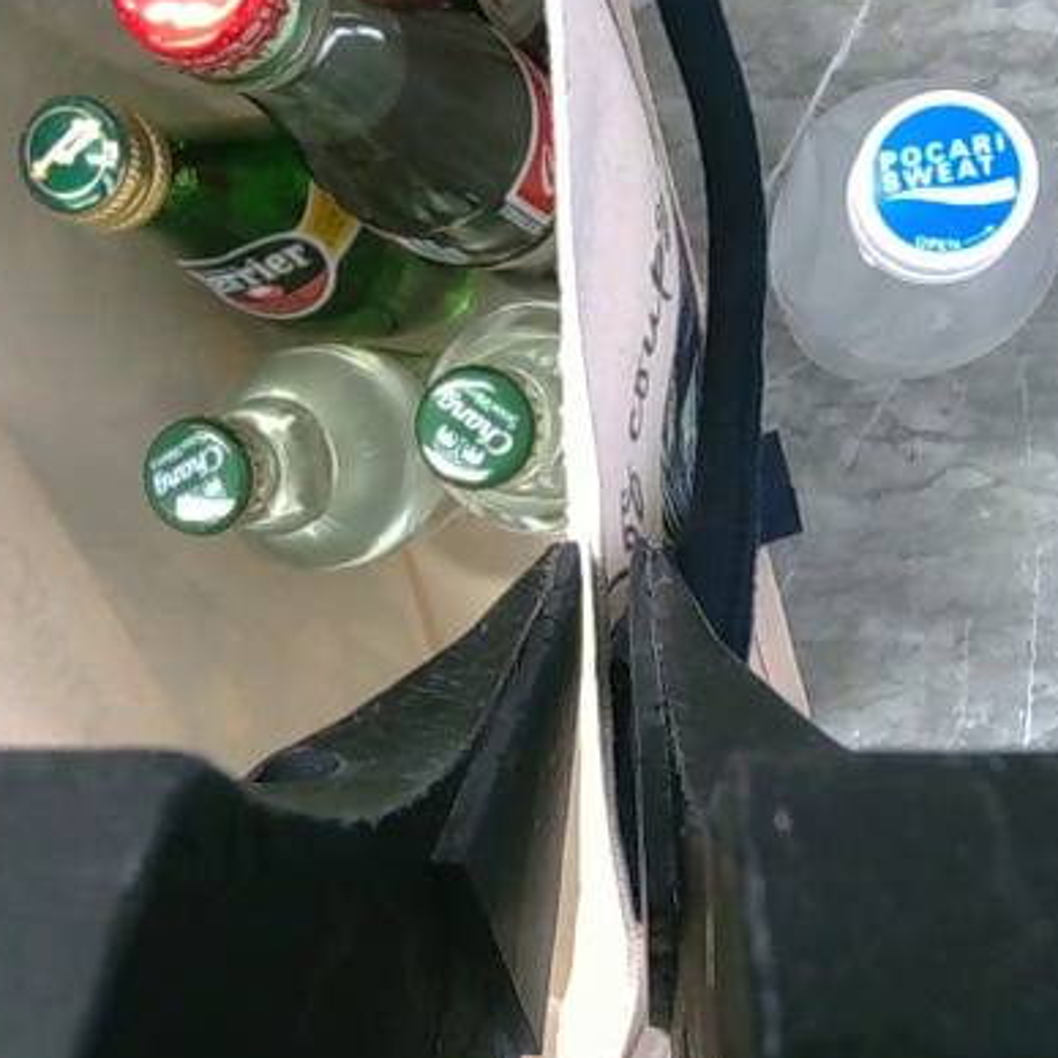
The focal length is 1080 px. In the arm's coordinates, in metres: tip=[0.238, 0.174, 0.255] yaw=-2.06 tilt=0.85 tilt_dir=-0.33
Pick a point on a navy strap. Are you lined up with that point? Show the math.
Navy strap: pixel (718, 541)
Spot straight below the gripper: (600, 571)
Offset right in the picture ≈ 0.013 m
Offset up in the picture ≈ 0.001 m
Picture right, in the arm's axes = (cos(yaw), sin(yaw)) = (cos(-2.06), sin(-2.06)) = (-0.470, -0.883)
Picture up, in the arm's axes = (-sin(yaw), cos(yaw)) = (0.883, -0.470)
Move = offset right × picture right + offset up × picture up = 0.013 × (-0.470, -0.883) + 0.001 × (0.883, -0.470) = (-0.005, -0.012) m
Target = tip + move = (0.238, 0.174) + (-0.005, -0.012) = (0.233, 0.162) m
Length of the move = √((-0.005)² + (-0.012)²) = 0.013 m
Lined up (within 0.02 m)? 0.013 < 0.02, so yes
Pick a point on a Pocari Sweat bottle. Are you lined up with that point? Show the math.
Pocari Sweat bottle: pixel (920, 233)
Spot straight below the gripper: (600, 571)
Offset right in the picture ≈ 0.046 m
Offset up in the picture ≈ 0.052 m
Picture right, in the arm's axes = (cos(yaw), sin(yaw)) = (cos(-2.06), sin(-2.06)) = (-0.470, -0.883)
Picture up, in the arm's axes = (-sin(yaw), cos(yaw)) = (0.883, -0.470)
Move = offset right × picture right + offset up × picture up = 0.046 × (-0.470, -0.883) + 0.052 × (0.883, -0.470) = (0.024, -0.065) m
Target = tip + move = (0.238, 0.174) + (0.024, -0.065) = (0.262, 0.109) m
Length of the move = √(0.024² + (-0.065)²) = 0.069 m
Lined up (within 0.02 m)? 0.069 ≥ 0.02, so no
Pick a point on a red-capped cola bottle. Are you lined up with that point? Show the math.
Red-capped cola bottle: pixel (415, 115)
Spot straight below the gripper: (600, 571)
Offset right in the picture ≈ -0.049 m
Offset up in the picture ≈ 0.080 m
Picture right, in the arm's axes = (cos(yaw), sin(yaw)) = (cos(-2.06), sin(-2.06)) = (-0.470, -0.883)
Picture up, in the arm's axes = (-sin(yaw), cos(yaw)) = (0.883, -0.470)
Move = offset right × picture right + offset up × picture up = -0.049 × (-0.470, -0.883) + 0.080 × (0.883, -0.470) = (0.094, 0.006) m
Target = tip + move = (0.238, 0.174) + (0.094, 0.006) = (0.332, 0.180) m
Length of the move = √(0.094² + 0.006²) = 0.094 m
Lined up (within 0.02 m)? 0.094 ≥ 0.02, so no
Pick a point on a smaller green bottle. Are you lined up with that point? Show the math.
Smaller green bottle: pixel (257, 233)
Spot straight below the gripper: (600, 571)
Offset right in the picture ≈ -0.114 m
Offset up in the picture ≈ 0.066 m
Picture right, in the arm's axes = (cos(yaw), sin(yaw)) = (cos(-2.06), sin(-2.06)) = (-0.470, -0.883)
Picture up, in the arm's axes = (-sin(yaw), cos(yaw)) = (0.883, -0.470)
Move = offset right × picture right + offset up × picture up = -0.114 × (-0.470, -0.883) + 0.066 × (0.883, -0.470) = (0.112, 0.070) m
Target = tip + move = (0.238, 0.174) + (0.112, 0.070) = (0.350, 0.244) m
Length of the move = √(0.112² + 0.070²) = 0.132 m
Lined up (within 0.02 m)? 0.132 ≥ 0.02, so no
